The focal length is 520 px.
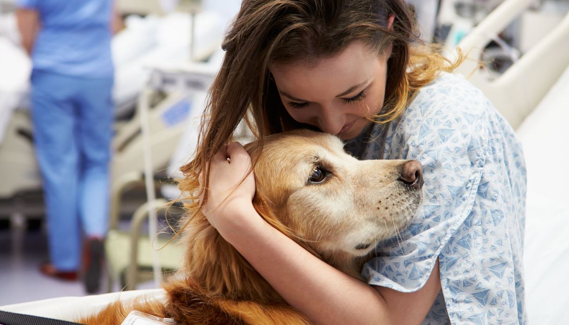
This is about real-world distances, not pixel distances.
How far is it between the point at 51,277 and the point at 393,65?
2.97 metres

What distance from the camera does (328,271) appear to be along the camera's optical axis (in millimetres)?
1005

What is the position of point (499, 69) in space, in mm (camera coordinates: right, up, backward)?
(1417, 614, -3410)

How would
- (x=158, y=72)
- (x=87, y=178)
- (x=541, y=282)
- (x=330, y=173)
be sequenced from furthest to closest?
(x=87, y=178) > (x=158, y=72) > (x=541, y=282) > (x=330, y=173)

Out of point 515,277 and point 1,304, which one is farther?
point 1,304

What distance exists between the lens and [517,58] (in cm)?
235

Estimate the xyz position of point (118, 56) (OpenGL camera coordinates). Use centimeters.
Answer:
(-123, 78, -383)

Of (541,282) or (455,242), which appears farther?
(541,282)

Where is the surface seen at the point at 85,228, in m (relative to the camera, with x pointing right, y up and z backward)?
(-1.33, -0.44, -3.45)

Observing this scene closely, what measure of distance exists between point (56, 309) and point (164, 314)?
1.06 ft

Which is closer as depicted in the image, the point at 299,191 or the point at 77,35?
the point at 299,191

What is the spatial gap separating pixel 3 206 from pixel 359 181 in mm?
3219

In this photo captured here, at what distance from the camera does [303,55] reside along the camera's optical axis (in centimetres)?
102

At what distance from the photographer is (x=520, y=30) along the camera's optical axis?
3326mm

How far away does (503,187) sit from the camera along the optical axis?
108cm

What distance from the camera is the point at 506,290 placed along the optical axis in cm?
98

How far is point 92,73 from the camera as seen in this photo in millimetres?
3318

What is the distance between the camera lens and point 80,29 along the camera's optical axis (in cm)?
327

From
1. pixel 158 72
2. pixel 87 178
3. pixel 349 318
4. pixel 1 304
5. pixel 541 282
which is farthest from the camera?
pixel 87 178

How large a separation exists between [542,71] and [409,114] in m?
1.32

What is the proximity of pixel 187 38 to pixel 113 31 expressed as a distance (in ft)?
1.89

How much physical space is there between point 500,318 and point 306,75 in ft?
1.96

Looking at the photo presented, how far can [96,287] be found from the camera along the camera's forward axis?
3.18m
